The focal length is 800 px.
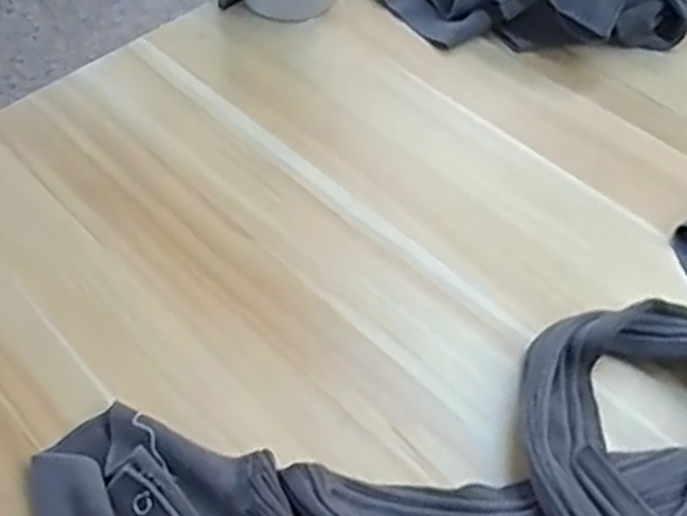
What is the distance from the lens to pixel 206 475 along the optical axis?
42.3cm

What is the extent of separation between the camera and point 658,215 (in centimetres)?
57.1

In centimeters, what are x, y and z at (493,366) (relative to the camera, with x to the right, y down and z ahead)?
(8.9, 6.5, 50.0)

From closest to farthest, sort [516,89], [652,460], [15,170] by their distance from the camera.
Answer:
[652,460] < [15,170] < [516,89]

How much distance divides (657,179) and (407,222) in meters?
0.176

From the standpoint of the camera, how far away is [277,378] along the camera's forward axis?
48.1 cm

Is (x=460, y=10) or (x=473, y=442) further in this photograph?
(x=460, y=10)

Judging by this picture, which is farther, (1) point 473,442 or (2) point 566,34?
(2) point 566,34

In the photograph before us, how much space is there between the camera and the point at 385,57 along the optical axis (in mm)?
664

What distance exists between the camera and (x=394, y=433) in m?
0.456

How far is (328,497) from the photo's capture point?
41.0 centimetres

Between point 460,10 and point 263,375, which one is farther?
point 460,10

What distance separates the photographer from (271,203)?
551mm

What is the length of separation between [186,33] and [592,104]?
1.097 feet

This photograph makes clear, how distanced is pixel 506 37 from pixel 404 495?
1.366ft

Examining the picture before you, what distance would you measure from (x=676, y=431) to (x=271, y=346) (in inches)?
9.38

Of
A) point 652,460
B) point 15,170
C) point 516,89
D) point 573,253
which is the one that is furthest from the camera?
point 516,89

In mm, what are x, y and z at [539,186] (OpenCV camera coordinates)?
(140, -53, 592)

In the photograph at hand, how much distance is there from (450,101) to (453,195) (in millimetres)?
87

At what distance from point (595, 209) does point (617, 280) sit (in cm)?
5.5

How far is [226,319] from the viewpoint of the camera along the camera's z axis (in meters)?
0.499

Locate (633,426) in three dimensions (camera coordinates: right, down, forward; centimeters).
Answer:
(16.4, 9.5, 48.2)

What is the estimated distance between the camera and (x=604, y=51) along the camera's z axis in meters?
0.690
